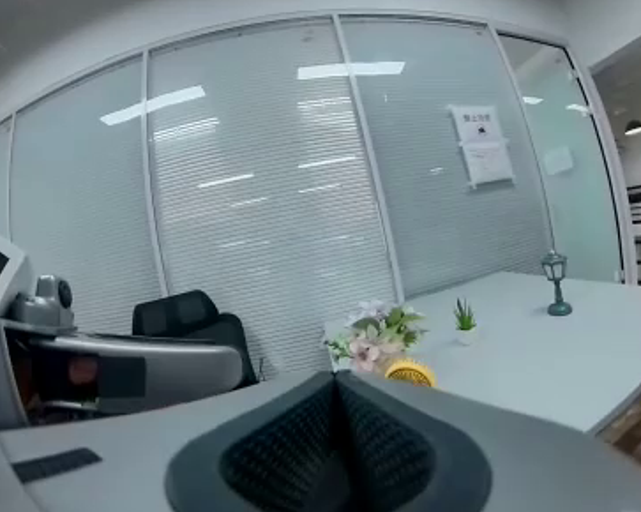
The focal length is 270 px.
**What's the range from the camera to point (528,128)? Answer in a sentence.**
The depth is 1.32 m.

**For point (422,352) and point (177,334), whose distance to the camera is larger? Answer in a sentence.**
Point (177,334) is the more distant one.

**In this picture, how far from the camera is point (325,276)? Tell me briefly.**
Estimated at 1.23 m.

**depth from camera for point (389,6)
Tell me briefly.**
1.25 m or so.

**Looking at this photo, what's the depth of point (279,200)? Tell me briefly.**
Maybe 1.21 m.

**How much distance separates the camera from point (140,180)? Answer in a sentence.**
Point (140,180) sits about 1.17 m away.

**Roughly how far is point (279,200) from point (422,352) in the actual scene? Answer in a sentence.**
It comes to 0.88 m.

